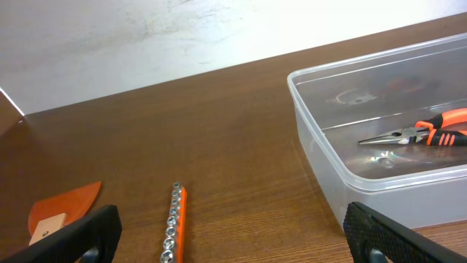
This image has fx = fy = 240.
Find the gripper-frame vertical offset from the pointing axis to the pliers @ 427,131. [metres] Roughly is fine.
Down: 0.06 metres
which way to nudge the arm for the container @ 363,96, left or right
Right
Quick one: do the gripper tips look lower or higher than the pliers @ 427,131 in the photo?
Lower
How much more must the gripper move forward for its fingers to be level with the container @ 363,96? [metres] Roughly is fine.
Around 0.24 metres
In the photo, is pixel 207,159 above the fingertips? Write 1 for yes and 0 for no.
1
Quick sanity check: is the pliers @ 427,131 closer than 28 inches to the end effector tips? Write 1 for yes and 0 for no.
1
